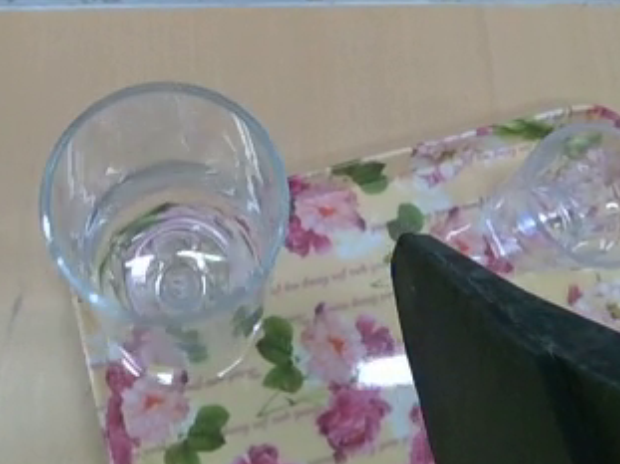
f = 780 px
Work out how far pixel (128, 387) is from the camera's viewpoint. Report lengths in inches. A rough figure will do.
~15 inches.
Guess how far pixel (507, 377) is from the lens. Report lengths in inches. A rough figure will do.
~4 inches.
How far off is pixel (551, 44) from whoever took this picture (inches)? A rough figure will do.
~17 inches.
